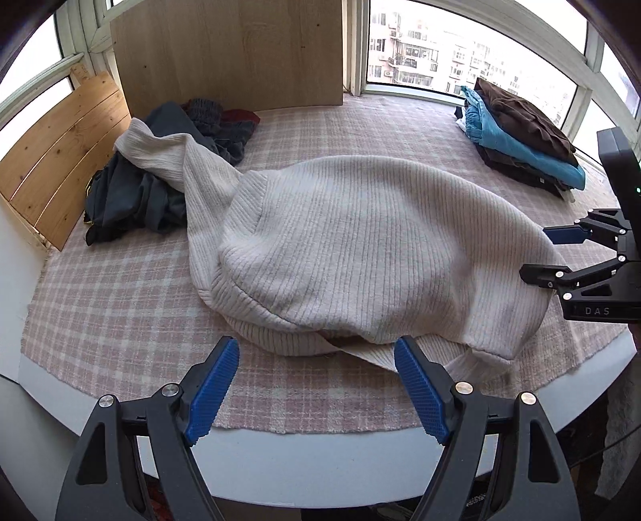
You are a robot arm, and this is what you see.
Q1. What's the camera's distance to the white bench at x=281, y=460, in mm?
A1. 150 millimeters.

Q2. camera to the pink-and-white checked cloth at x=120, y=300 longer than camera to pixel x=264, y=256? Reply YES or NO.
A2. YES.

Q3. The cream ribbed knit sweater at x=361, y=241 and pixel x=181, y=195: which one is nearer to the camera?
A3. The cream ribbed knit sweater at x=361, y=241.

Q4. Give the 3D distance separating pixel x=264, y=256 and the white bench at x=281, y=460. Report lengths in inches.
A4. 6.4 inches.

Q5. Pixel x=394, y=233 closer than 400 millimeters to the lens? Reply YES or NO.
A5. YES.

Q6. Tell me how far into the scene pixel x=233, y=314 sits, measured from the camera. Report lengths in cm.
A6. 18.0 centimeters.

